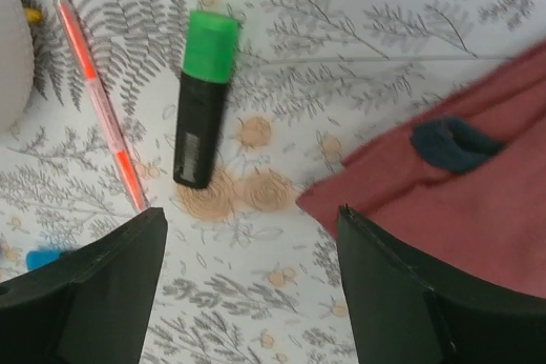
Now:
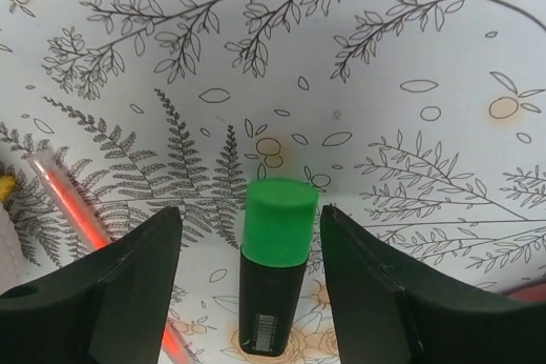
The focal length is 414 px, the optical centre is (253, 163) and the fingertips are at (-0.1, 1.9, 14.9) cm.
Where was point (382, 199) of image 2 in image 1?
[282, 36]
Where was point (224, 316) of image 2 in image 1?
[172, 157]
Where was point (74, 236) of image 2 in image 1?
[73, 70]
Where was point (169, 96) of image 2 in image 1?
out of view
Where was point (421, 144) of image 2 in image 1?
out of view
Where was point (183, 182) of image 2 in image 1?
[148, 19]
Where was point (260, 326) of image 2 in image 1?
[187, 148]
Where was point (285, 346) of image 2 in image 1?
[208, 182]
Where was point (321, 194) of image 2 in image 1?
[240, 30]
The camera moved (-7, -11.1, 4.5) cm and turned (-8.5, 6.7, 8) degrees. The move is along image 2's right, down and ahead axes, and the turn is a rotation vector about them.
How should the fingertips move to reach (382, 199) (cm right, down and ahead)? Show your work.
In image 1: (282, 36)
Lens distortion: small
With the camera's turn undone = (282, 36) rotated by (8.5, -6.7, -8) degrees = (210, -35)
Shift in y = -35 - 199 = -234 px
Pixels from centre = -35 - 163 = -198 px
Depth = (focal length * move down - pixels from centre * move ahead) / shift = (414 * (-11.1) - (-198) * 4.5) / (-234) = (-4595.4 - (-891)) / (-234) = -3704.4 / (-234) = 15.8 cm
Right of the camera = (x - centre x) * depth / focal length = (382 - 253) * 15.8 / 414 = 4.9 cm
Down from the camera = (y - centre y) * depth / focal length = (199 - 163) * 15.8 / 414 = 1.4 cm
From the fingertips = (right, down, depth) - fingertips = (4.9, 1.4, 15.8) - (-0.1, 1.9, 14.9) = (5.0, -0.5, 0.9) cm
Between the fingers? no
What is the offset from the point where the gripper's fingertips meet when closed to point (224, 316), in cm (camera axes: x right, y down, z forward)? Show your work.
In image 1: (172, 157)
Lens distortion: small
With the camera's turn undone = (172, 157) rotated by (8.5, -6.7, -8) degrees = (115, 109)
Shift in y = 109 - 316 = -207 px
Pixels from centre = 109 - 163 = -54 px
Depth = (focal length * move down - pixels from centre * move ahead) / shift = (414 * (-11.1) - (-54) * 4.5) / (-207) = (-4595.4 - (-243)) / (-207) = -4352.4 / (-207) = 21.0 cm
Right of the camera = (x - centre x) * depth / focal length = (224 - 253) * 21.0 / 414 = -1.5 cm
Down from the camera = (y - centre y) * depth / focal length = (316 - 163) * 21.0 / 414 = 7.8 cm
From the fingertips = (right, down, depth) - fingertips = (-1.5, 7.8, 21.0) - (-0.1, 1.9, 14.9) = (-1.4, 5.9, 6.1) cm
Between the fingers? no
